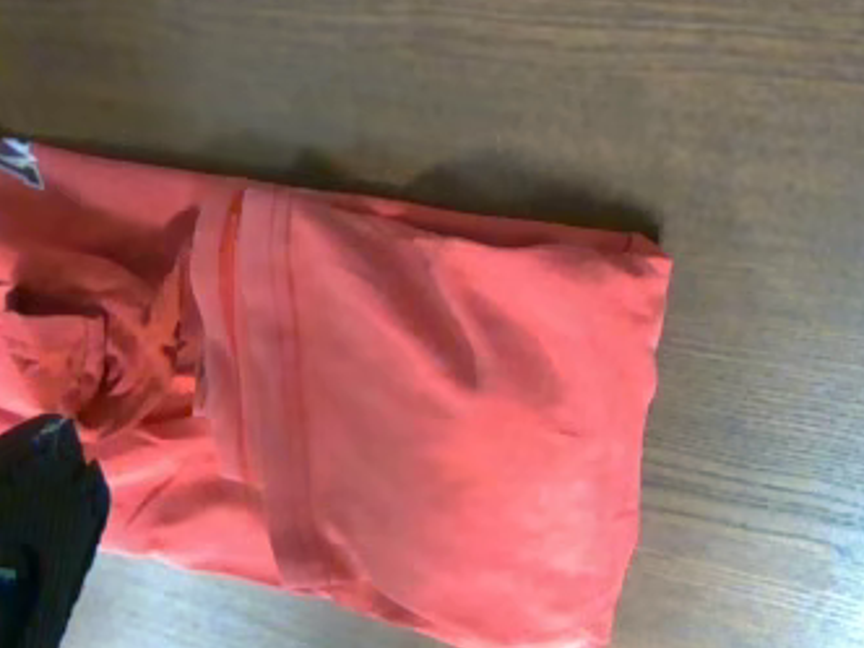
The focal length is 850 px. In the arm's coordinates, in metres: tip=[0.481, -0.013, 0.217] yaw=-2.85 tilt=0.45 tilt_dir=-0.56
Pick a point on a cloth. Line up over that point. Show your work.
Cloth: pixel (344, 368)
Going straight down, the gripper lands at: (681, 259)
Error right in the picture ≈ -0.119 m
Error up in the picture ≈ -0.042 m
Picture right, in the arm's axes = (cos(yaw), sin(yaw)) = (cos(-2.85), sin(-2.85)) = (-0.958, -0.287)
Picture up, in the arm's axes = (-sin(yaw), cos(yaw)) = (0.287, -0.958)
Move = error right × picture right + error up × picture up = -0.119 × (-0.958, -0.287) + (-0.042) × (0.287, -0.958) = (0.102, 0.074) m
Goal = tip + move = (0.481, -0.013) + (0.102, 0.074) = (0.583, 0.061) m
Distance to move = √(0.102² + 0.074²) = 0.126 m
Lined up before the move (within 0.02 m)? 0.126 ≥ 0.02, so no
